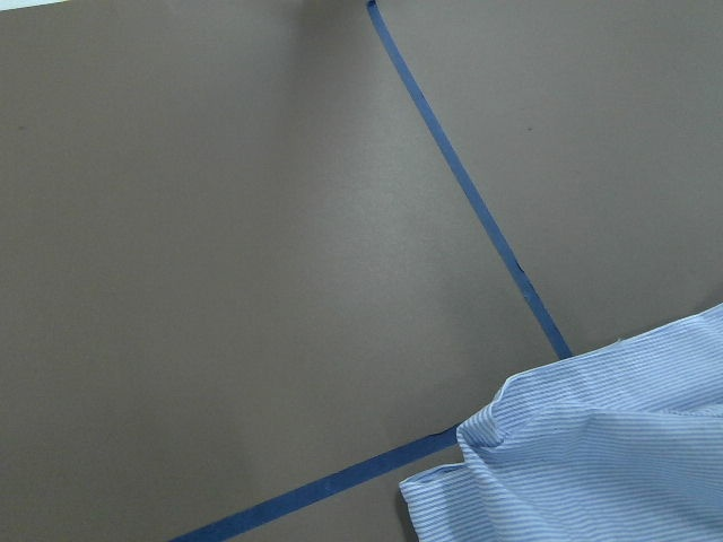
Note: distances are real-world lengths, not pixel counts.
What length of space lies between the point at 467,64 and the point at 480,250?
0.171m

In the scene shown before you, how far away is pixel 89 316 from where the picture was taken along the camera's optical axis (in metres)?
0.300

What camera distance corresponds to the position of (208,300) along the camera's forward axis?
313mm

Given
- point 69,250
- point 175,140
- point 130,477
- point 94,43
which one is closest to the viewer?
point 130,477

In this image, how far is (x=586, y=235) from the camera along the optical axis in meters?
0.367

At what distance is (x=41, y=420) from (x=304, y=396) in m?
0.137

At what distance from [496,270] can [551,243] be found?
4.7cm

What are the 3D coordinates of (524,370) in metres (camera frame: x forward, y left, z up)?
(0.321, -0.099, -0.059)

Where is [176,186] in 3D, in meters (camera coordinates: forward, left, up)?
(0.344, 0.121, 0.057)

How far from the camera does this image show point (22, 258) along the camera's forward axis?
12.20 inches

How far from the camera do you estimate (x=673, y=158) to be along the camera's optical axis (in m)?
0.412

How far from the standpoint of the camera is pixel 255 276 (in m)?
0.324

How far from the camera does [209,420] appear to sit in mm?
284

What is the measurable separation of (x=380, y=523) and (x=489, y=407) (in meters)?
0.087

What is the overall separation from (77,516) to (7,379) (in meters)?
0.083

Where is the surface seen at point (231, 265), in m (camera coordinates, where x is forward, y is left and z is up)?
(0.325, 0.081, 0.005)

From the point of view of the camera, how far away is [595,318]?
34.1 cm

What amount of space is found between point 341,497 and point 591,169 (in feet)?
0.961

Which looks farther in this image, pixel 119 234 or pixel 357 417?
pixel 119 234

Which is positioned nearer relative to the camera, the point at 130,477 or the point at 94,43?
the point at 130,477

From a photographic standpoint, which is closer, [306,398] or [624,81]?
[306,398]

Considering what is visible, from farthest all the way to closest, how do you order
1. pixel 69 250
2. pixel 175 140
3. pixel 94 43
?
pixel 94 43 > pixel 175 140 > pixel 69 250

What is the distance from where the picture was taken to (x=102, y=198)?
1.094 ft
